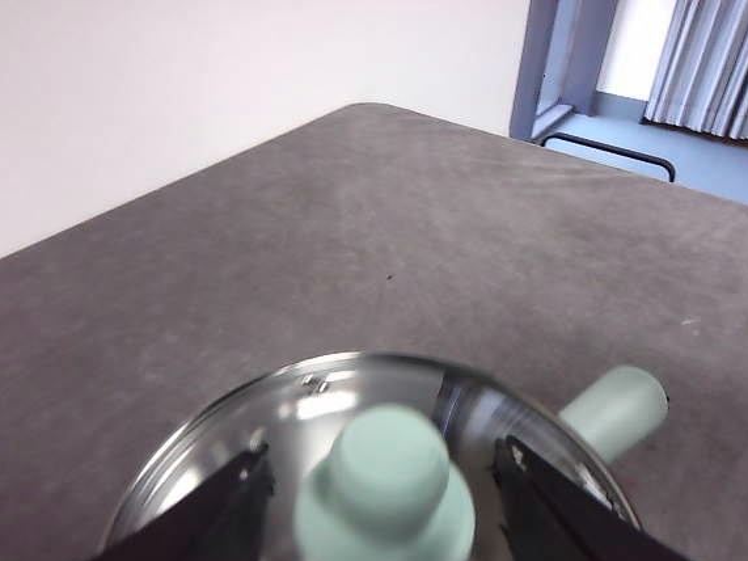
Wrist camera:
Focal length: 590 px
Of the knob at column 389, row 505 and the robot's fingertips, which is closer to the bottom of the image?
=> the knob at column 389, row 505
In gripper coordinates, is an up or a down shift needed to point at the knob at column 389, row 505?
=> down
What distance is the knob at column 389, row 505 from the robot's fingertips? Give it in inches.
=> roughly 0.9 inches
